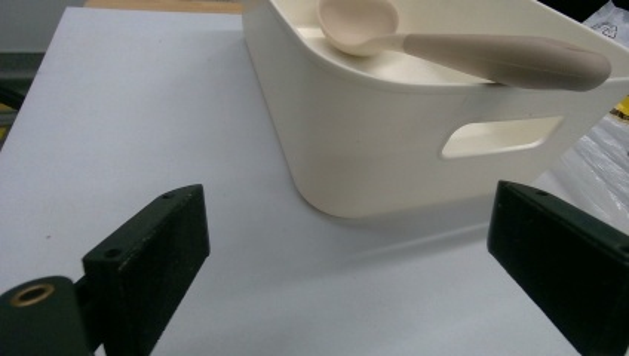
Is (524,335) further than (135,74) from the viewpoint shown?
No

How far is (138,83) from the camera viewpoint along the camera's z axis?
0.817ft

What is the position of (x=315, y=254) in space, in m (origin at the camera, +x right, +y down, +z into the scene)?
(0.000, 0.040, 0.171)

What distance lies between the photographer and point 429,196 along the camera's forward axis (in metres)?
0.188

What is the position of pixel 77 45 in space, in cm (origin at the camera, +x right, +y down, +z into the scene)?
(-20.2, -11.4, 27.3)

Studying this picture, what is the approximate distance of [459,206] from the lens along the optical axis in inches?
8.30

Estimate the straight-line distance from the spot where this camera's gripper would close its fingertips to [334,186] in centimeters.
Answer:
5.1

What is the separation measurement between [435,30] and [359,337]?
0.305 metres

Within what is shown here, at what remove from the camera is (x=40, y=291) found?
0.057 metres

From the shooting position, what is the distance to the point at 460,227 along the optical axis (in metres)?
0.199

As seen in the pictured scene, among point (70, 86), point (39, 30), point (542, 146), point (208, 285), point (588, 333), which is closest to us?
point (588, 333)

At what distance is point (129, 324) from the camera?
0.060 meters

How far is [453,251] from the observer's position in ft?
0.610

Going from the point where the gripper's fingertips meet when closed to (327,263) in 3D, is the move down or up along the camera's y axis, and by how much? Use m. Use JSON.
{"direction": "down", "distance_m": 0.037}

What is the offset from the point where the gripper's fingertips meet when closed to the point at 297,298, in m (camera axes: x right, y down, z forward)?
(-0.018, 0.050, 0.040)

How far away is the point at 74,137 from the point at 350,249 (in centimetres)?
18.4

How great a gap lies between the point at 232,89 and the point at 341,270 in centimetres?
17.3

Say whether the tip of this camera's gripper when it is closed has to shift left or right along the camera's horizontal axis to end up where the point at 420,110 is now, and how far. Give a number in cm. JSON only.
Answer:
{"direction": "right", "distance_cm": 3.2}

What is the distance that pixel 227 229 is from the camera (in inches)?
6.82

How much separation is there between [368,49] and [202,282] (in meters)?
0.247

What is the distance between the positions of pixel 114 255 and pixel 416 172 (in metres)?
0.136

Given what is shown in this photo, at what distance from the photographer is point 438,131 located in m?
0.139

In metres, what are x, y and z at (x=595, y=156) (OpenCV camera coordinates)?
(0.240, -0.019, 0.273)

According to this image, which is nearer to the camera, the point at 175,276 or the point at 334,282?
the point at 175,276

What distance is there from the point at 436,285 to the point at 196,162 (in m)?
0.158

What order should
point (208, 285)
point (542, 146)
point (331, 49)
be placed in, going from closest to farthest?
point (208, 285)
point (542, 146)
point (331, 49)

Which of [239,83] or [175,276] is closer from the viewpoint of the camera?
[175,276]
